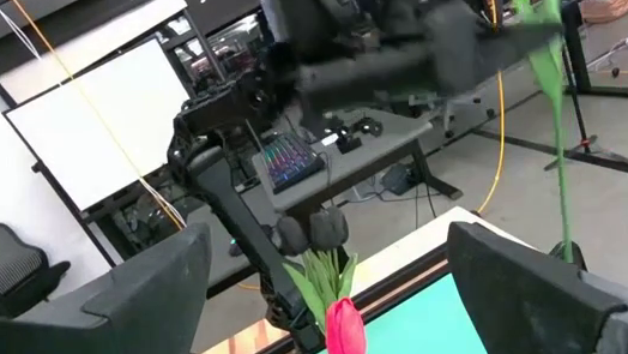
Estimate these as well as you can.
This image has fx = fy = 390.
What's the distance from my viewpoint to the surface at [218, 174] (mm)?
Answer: About 538 mm from the camera.
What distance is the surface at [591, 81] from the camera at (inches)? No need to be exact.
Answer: 118 in or so.
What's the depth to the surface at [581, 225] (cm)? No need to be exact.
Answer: 185 cm, roughly.
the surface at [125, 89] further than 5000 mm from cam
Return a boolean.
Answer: false
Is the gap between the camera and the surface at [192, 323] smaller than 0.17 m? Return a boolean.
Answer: true
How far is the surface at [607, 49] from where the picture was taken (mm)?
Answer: Roughly 3305 mm from the viewpoint.
